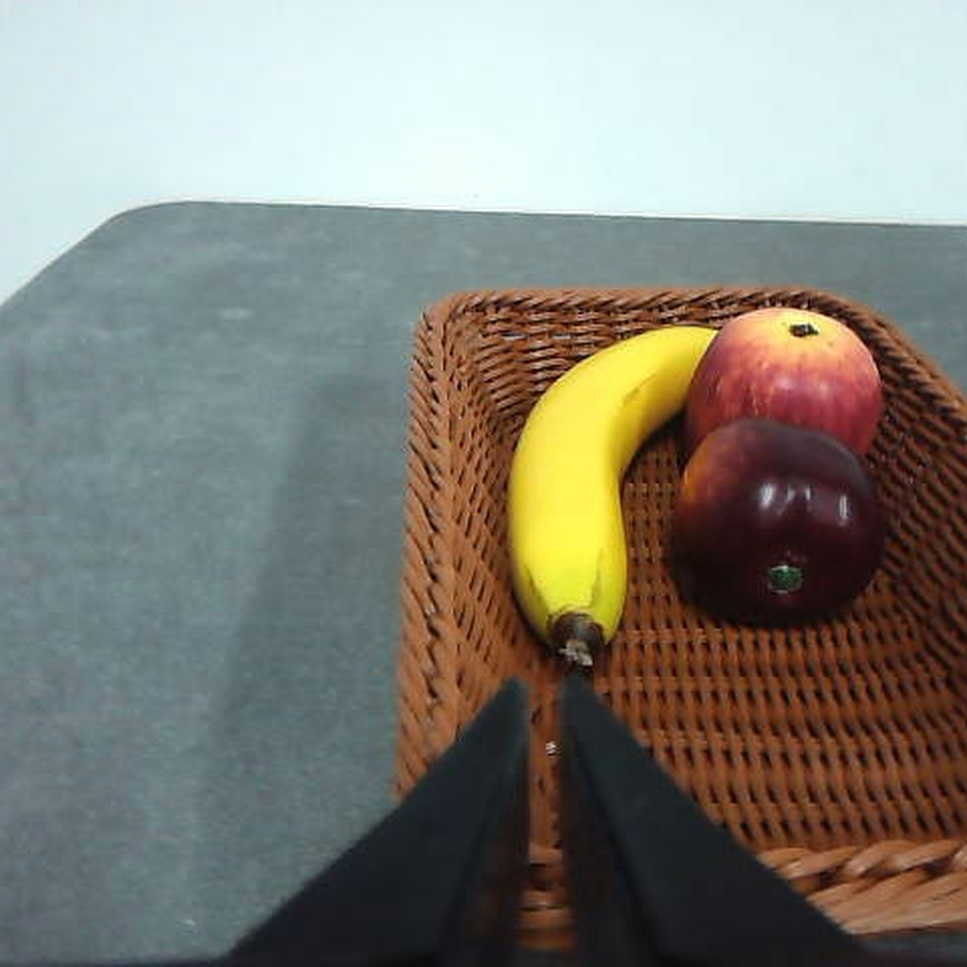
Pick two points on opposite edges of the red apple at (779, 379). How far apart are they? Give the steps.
True size ~ 6.8 cm
Edge pixels: (694, 375), (883, 384)
Size in the image = sqrt((883 - 694)**2 + (384 - 375)**2) = 189 px
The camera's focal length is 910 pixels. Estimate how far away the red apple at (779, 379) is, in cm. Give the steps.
Distance = focal length * true size / size in the image = 910 * 6.8 / 189 = 32.7 cm
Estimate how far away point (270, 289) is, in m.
0.563
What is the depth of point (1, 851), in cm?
23.5
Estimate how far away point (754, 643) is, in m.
0.298
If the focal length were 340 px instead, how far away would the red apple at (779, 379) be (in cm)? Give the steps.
Distance = focal length * true size / size in the image = 340 * 6.8 / 189 = 12.2 cm
